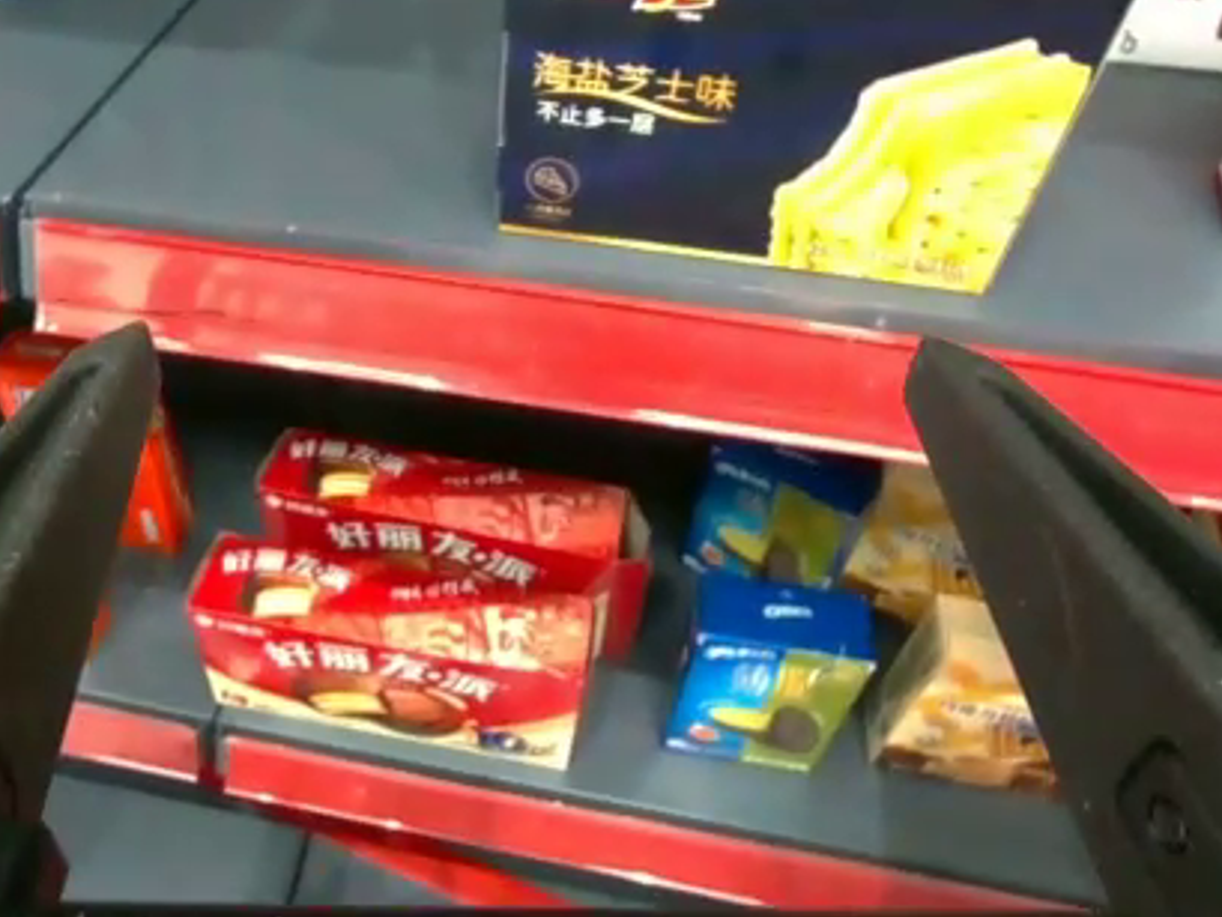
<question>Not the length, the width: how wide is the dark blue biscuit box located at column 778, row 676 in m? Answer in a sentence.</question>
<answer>Side to side, the width of the dark blue biscuit box located at column 778, row 676 is about 0.083 metres.</answer>
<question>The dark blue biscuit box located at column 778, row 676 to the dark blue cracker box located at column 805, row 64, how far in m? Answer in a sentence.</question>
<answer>The dark blue biscuit box located at column 778, row 676 and the dark blue cracker box located at column 805, row 64 sit about 0.330 metres from each other.</answer>
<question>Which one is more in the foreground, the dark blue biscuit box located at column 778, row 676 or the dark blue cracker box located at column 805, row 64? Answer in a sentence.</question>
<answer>For the dark blue biscuit box located at column 778, row 676 versus the dark blue cracker box located at column 805, row 64, closer to the camera is the dark blue cracker box.</answer>
